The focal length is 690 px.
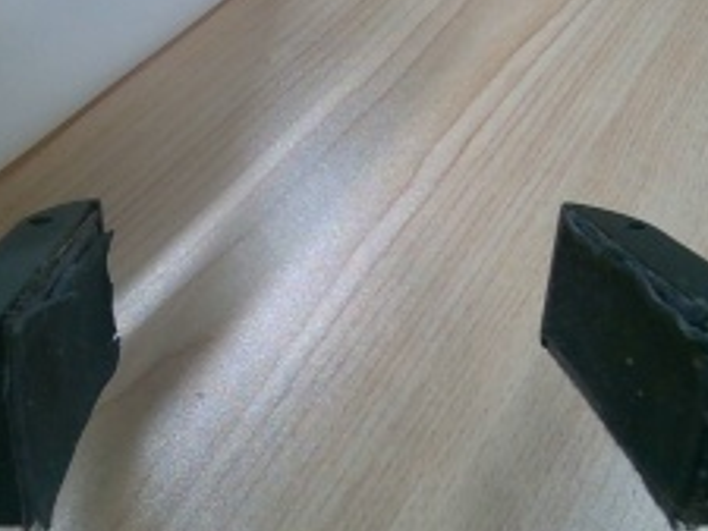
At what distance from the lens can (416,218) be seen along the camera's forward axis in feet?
0.491

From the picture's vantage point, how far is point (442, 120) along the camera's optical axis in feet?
0.541

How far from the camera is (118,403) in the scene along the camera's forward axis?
11.7 centimetres

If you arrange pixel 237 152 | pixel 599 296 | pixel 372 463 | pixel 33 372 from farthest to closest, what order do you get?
1. pixel 237 152
2. pixel 372 463
3. pixel 599 296
4. pixel 33 372

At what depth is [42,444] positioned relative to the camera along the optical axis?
75 millimetres

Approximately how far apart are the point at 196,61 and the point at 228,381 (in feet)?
0.263

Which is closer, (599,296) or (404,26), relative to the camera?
(599,296)

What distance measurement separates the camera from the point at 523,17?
18.9 cm

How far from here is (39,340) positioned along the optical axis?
2.90 inches

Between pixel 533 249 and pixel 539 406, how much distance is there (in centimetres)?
3.5

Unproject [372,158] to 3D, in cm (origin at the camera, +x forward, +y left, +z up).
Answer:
(15.5, -0.4, 2.4)

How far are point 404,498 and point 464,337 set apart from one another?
34 mm

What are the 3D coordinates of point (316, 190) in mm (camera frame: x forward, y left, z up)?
(148, 9, 16)

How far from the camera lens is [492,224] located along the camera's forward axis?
153 millimetres

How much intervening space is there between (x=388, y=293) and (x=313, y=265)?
1.6 centimetres

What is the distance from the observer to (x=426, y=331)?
137 mm

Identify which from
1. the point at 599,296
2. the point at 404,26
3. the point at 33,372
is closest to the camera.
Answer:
the point at 33,372

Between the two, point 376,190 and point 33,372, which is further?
point 376,190

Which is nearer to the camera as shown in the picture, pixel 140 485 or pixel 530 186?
pixel 140 485

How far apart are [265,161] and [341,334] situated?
43mm

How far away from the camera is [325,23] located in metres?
0.174

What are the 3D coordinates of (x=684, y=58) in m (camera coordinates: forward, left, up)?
(0.193, -0.089, 0.056)

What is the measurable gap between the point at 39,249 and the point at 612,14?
17.3 centimetres
